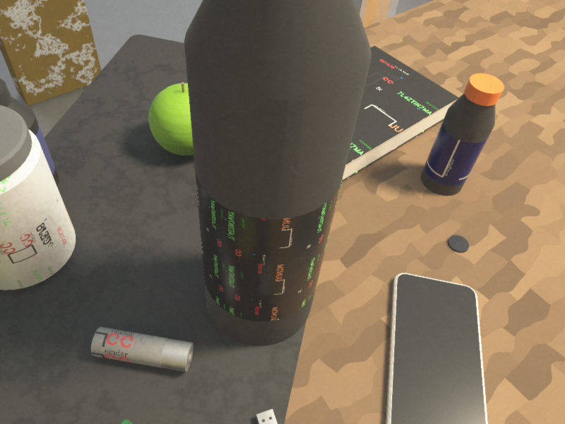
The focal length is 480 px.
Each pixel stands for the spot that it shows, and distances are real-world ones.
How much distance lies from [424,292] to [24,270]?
32.4 centimetres

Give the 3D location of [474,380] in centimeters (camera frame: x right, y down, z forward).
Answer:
(14.5, 12.7, 36.5)

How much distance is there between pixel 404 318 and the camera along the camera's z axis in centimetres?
39.5

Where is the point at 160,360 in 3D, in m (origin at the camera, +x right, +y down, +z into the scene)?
(-0.087, 0.106, 0.345)

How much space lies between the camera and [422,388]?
358mm

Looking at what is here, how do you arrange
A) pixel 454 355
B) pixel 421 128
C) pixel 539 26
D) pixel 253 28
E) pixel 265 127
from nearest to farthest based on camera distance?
pixel 253 28 < pixel 265 127 < pixel 454 355 < pixel 421 128 < pixel 539 26

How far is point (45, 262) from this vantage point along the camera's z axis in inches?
15.02

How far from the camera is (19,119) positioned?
0.33 m

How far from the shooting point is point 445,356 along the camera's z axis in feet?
1.23

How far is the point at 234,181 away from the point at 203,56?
0.06 m

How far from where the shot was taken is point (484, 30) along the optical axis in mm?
738

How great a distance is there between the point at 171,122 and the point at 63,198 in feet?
0.41

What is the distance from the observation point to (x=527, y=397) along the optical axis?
0.37 metres

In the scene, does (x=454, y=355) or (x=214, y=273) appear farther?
(x=454, y=355)

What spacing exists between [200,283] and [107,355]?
93mm

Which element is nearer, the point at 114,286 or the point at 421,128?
the point at 114,286

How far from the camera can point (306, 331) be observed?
0.39 metres
